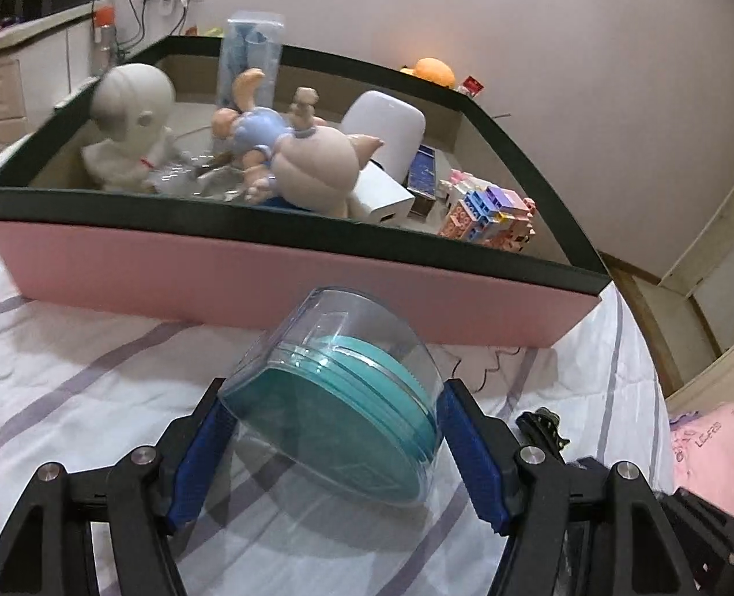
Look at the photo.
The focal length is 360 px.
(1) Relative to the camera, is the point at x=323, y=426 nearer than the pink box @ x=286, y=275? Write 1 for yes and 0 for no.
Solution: 1
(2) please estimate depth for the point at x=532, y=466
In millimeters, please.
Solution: Approximately 69 mm
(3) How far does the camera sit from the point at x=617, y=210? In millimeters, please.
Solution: Approximately 1681 mm
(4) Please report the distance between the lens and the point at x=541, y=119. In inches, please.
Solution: Approximately 49.5 in
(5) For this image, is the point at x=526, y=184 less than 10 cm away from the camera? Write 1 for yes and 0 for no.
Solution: 0
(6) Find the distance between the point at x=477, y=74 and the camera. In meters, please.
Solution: Approximately 1.109 m
